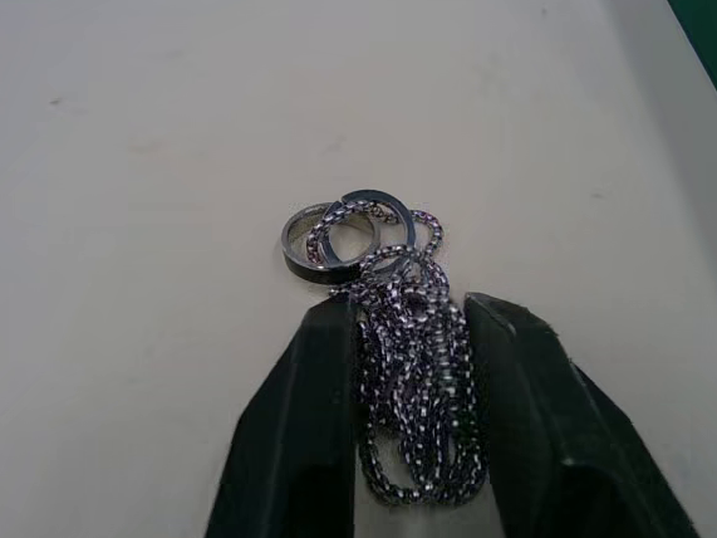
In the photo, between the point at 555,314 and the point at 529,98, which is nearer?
the point at 555,314

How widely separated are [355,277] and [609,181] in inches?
2.41

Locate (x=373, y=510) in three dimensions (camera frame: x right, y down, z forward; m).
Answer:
(0.002, 0.039, 0.080)

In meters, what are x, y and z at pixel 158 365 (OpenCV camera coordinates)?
(-0.037, 0.018, 0.091)

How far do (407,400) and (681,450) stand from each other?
0.045m

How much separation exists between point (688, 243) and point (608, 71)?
0.188 feet

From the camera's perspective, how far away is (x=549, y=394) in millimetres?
65

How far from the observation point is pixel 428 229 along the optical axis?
0.108m

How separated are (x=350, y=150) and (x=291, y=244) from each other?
3.0 cm

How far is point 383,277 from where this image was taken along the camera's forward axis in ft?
0.330

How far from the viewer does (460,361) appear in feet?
0.295

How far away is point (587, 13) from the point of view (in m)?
0.146

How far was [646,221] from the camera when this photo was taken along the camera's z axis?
0.102 m

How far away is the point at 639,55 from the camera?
0.443ft

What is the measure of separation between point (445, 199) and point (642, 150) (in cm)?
4.9

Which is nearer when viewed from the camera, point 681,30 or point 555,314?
point 555,314

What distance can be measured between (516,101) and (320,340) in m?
0.085

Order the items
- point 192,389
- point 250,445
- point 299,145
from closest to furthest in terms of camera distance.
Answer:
point 250,445 → point 192,389 → point 299,145

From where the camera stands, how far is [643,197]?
0.106 meters

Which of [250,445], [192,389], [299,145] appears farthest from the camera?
[299,145]

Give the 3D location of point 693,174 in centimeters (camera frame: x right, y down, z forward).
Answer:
(7.8, -2.2, 11.1)

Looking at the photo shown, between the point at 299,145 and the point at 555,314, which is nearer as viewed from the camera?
the point at 555,314

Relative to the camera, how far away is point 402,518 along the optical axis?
0.080 m
